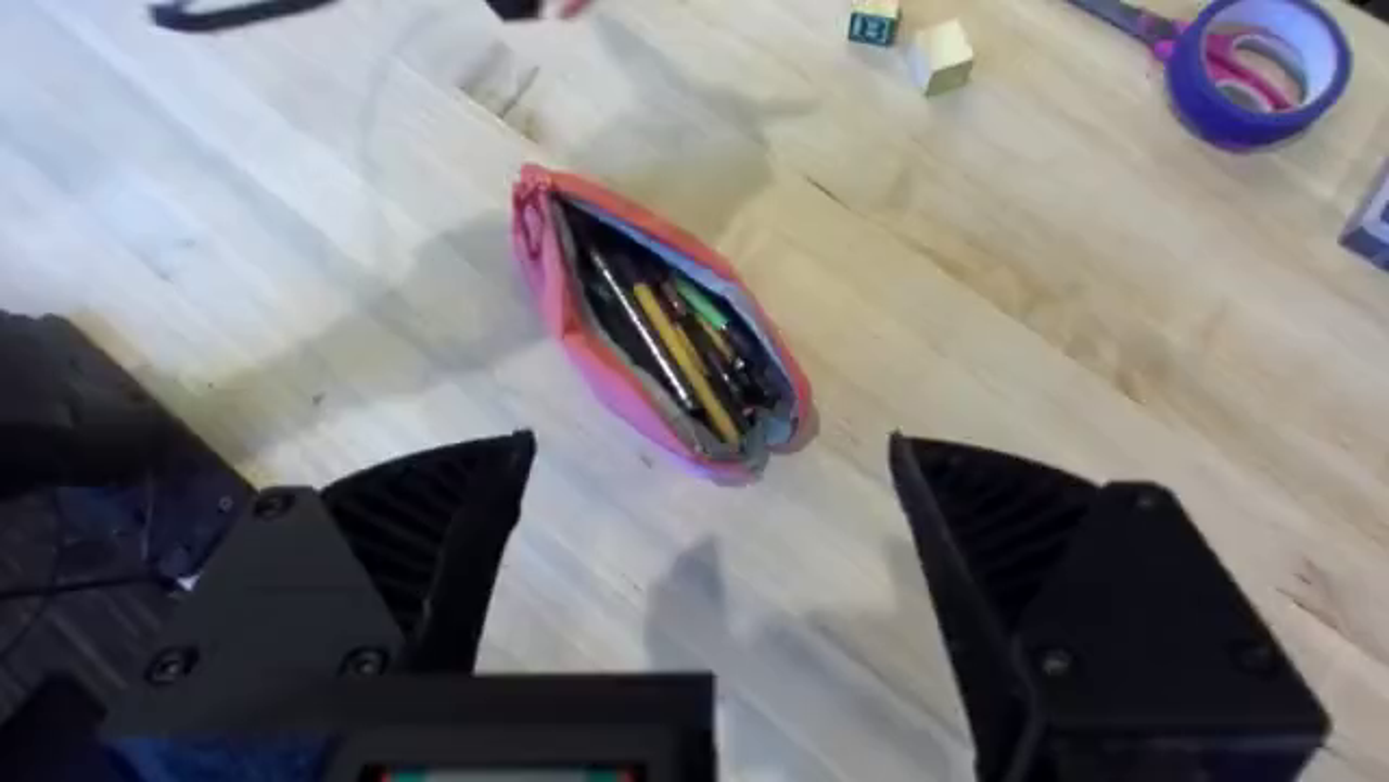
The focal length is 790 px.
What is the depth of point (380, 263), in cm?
53.1
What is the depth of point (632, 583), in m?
0.476
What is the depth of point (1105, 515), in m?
0.134
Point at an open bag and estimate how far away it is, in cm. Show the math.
Location: (652, 329)
Edges: (535, 165), (767, 460)
Size in pixels = sqrt((767 - 535)**2 + (460 - 165)**2) = 375 px
Physical size ~ 21.4 cm
Distance = focal length * physical size / size in pixels = 790 * 21.4 / 375 = 45.1 cm
